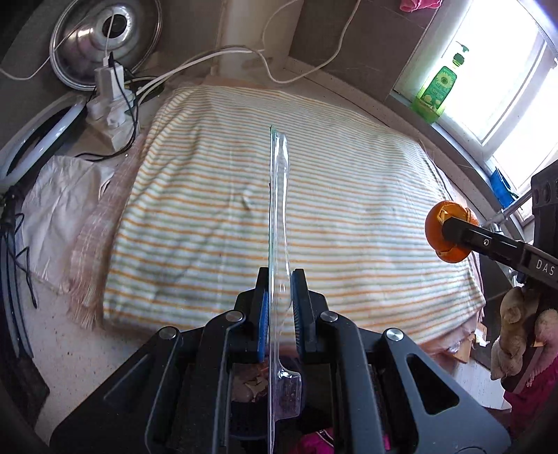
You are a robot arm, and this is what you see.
From the camera's point of view, which is nearer: the spot at x=425, y=176 or the spot at x=107, y=295?
=> spot at x=107, y=295
The spot at x=276, y=39 or the spot at x=253, y=174: which one is farther away from the camera?
=> spot at x=276, y=39
whats closer to the camera the spot at x=179, y=231 or the spot at x=330, y=126
=> spot at x=179, y=231
What's the z-distance of the spot at x=138, y=77 from the camera? Use centimeters. Roughly is fine. Digits only.
=> 32
Distance from the spot at x=138, y=77 to the spot at x=276, y=39? Use centimeters. Roughly is fine. Digits only.
=> 37
